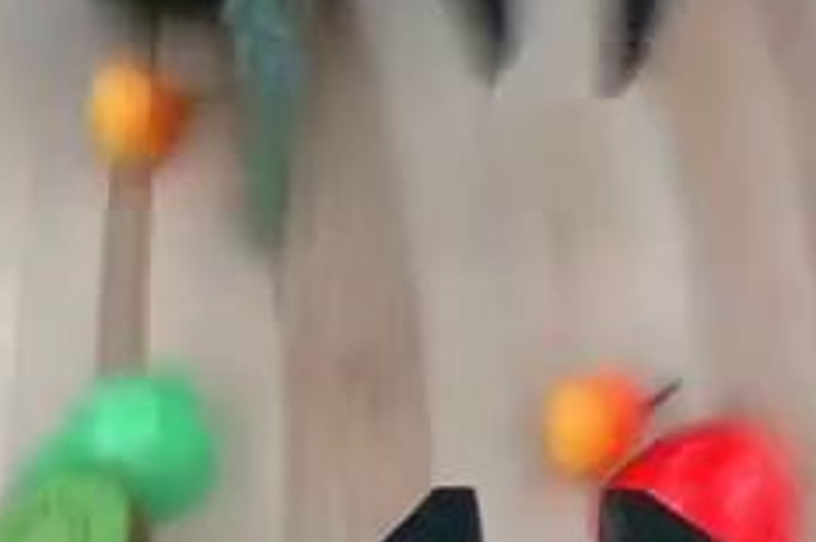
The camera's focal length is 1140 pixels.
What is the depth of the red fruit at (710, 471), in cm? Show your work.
Real size ≈ 4.6 cm
Endpoints: (654, 441), (799, 519)
Size in pixels = √((799 - 654)² + (519 - 441)²) = 165 px
Distance = focal length × real size / size in pixels = 1140 × 4.6 / 165 = 31.8 cm
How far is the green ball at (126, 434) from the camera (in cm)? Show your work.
Real size ≈ 4.7 cm
Endpoints: (69, 417), (216, 462)
Size in pixels = √((216 - 69)² + (462 - 417)²) = 154 px
Distance = focal length × real size / size in pixels = 1140 × 4.7 / 154 = 34.8 cm
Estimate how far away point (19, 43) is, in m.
0.43
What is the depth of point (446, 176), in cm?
39.7
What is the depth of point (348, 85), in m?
0.42
